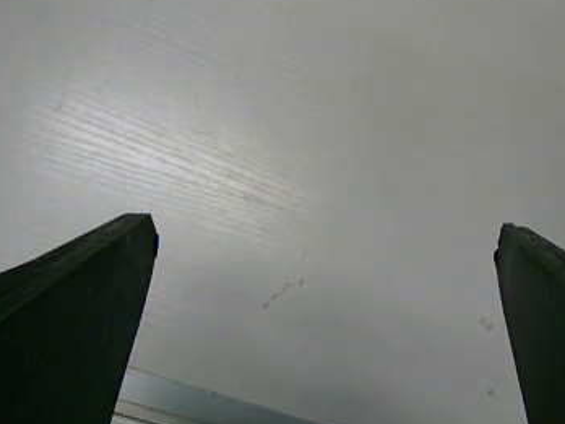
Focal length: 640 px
Prompt: Which would the camera see as farther away: point 395,234 or point 70,254?
Response: Seen from the camera, of point 395,234 and point 70,254 the further one is point 395,234.

Prompt: What's the distance from my viewpoint to point 49,312, in centimetres?
Response: The camera is separated from point 49,312 by 10.4 centimeters.

Prompt: What distance separates point 90,348 from the camera, in centimetres?
Response: The camera sees point 90,348 at a depth of 12.0 centimeters.

Prompt: Can you estimate how far point 395,234 is from point 49,312, in centimetres?
Response: The Euclidean distance from point 49,312 to point 395,234 measures 29.6 centimeters.

